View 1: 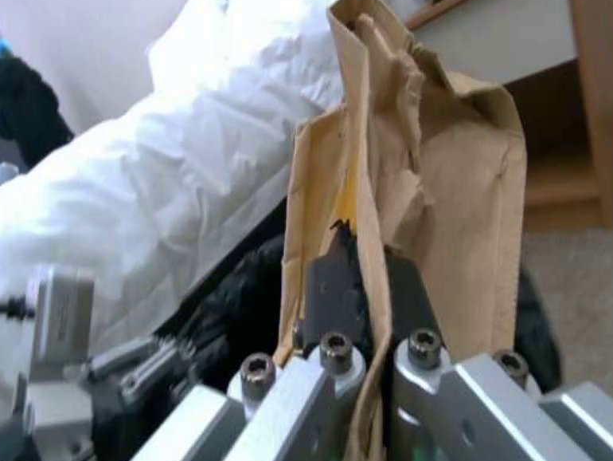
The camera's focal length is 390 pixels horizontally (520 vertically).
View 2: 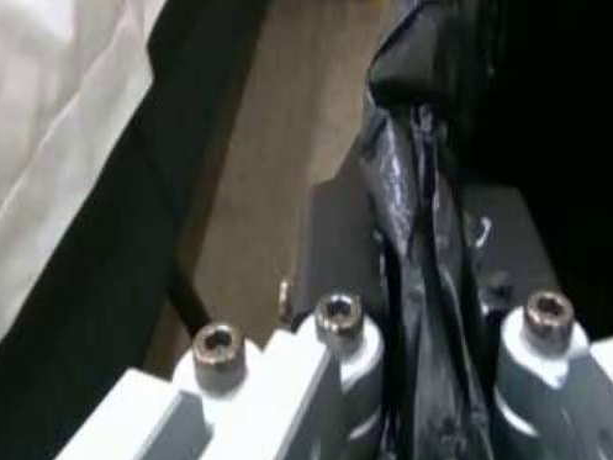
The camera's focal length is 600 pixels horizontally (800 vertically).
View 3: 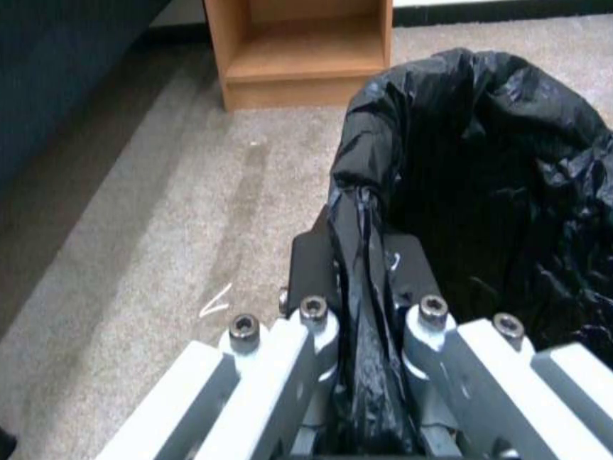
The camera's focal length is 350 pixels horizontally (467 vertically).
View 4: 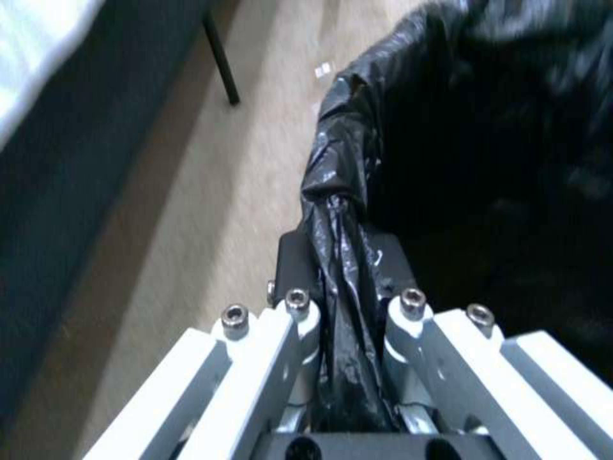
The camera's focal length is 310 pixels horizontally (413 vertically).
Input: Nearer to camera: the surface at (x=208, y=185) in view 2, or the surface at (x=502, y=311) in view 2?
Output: The surface at (x=502, y=311) in view 2.
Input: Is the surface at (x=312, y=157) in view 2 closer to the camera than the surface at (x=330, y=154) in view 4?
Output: No.
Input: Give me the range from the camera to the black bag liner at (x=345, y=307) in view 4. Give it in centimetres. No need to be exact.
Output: 9 cm.
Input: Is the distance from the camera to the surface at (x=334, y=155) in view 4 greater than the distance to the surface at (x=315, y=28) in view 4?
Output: No.
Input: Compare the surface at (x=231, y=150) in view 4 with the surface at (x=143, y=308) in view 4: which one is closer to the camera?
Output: The surface at (x=143, y=308) in view 4.
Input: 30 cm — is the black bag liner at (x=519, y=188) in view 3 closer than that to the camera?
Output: Yes.
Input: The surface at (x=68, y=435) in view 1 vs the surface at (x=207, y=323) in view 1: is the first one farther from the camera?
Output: No.
